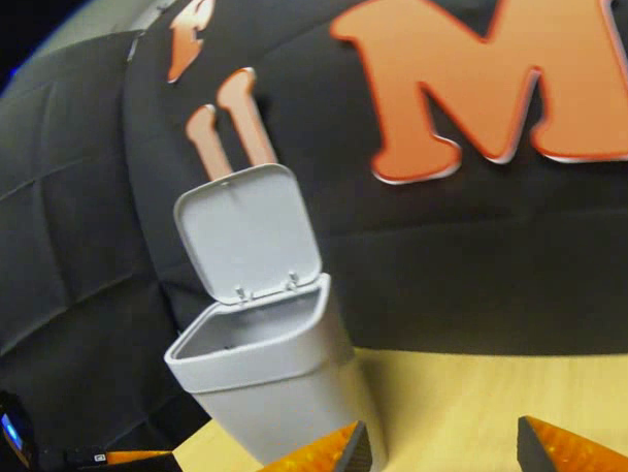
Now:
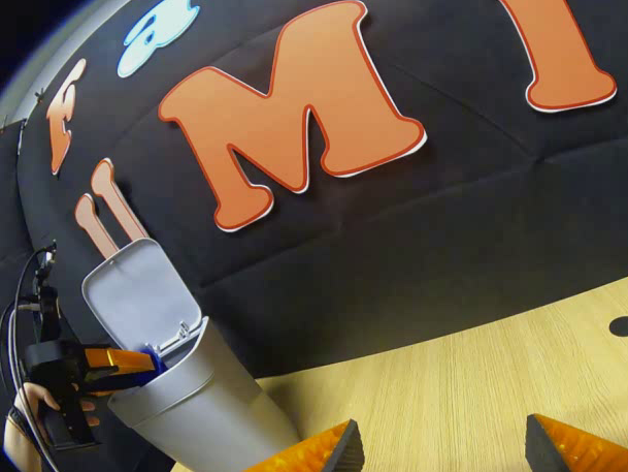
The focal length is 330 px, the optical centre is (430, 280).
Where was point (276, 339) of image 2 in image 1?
[395, 314]
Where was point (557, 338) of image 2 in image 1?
out of view
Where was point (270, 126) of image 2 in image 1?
[481, 76]
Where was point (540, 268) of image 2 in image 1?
out of view
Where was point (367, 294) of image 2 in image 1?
[523, 295]
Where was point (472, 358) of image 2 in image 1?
[604, 392]
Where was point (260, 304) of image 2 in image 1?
[392, 273]
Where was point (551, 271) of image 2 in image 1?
out of view
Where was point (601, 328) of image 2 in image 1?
out of view
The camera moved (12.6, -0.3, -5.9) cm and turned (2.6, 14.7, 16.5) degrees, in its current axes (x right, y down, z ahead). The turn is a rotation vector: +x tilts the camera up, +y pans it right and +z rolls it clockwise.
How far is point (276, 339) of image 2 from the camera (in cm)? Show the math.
In image 1: (395, 314)
Lens distortion: too large to triangulate
Estimated depth ≈ 60.6 cm
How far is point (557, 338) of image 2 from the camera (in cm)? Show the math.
In image 1: out of view, so can't triangulate
Estimated depth ≈ 51.1 cm
